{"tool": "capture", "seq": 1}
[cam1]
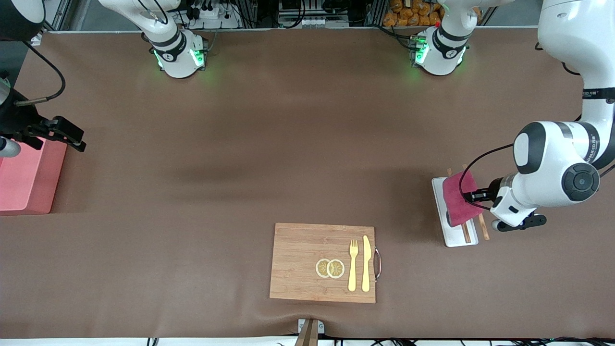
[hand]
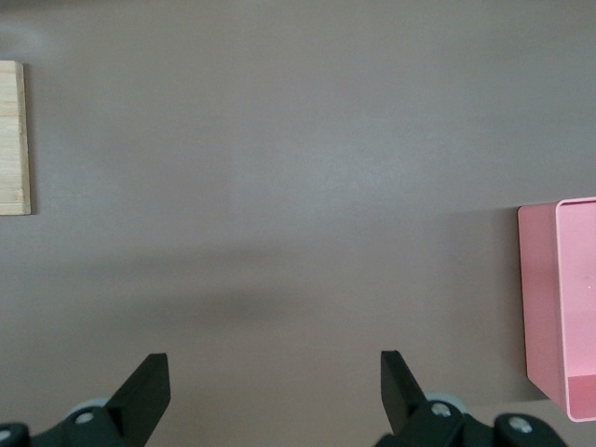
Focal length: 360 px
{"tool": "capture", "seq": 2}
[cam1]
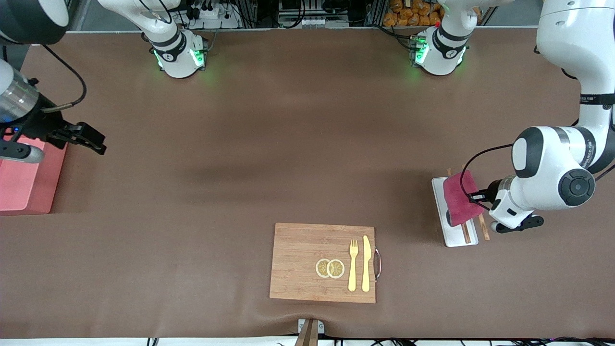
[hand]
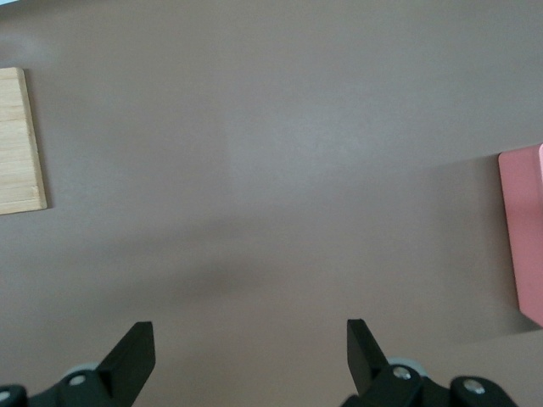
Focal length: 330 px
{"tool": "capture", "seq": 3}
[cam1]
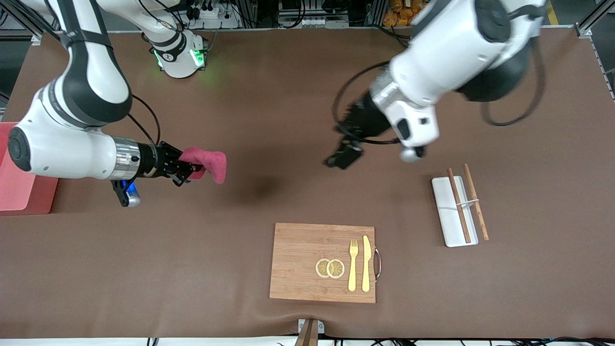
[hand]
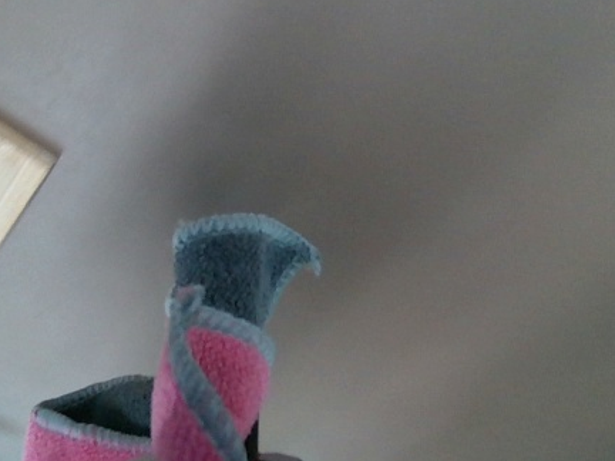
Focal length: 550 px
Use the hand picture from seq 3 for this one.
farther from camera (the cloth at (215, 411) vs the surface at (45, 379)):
the surface at (45, 379)
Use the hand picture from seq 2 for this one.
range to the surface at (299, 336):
595 mm
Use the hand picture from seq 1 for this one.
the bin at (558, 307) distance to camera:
506 mm
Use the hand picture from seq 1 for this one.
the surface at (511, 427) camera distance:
94 mm
